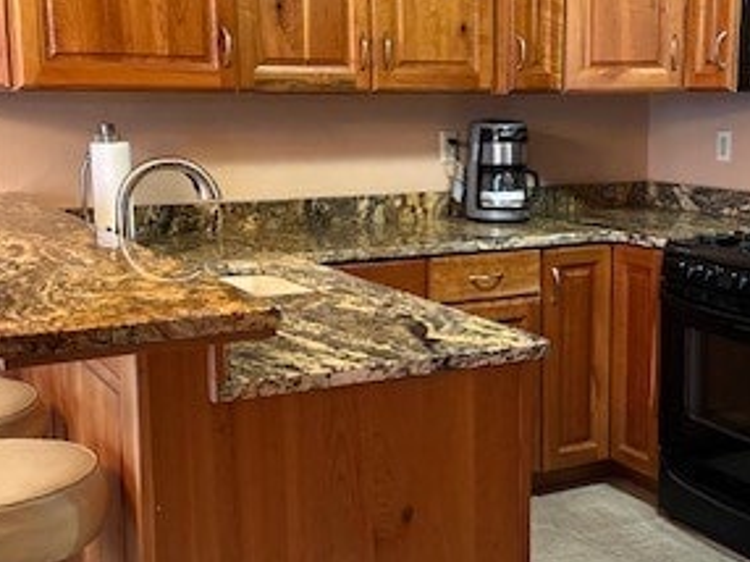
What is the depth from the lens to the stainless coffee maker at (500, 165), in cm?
401.6
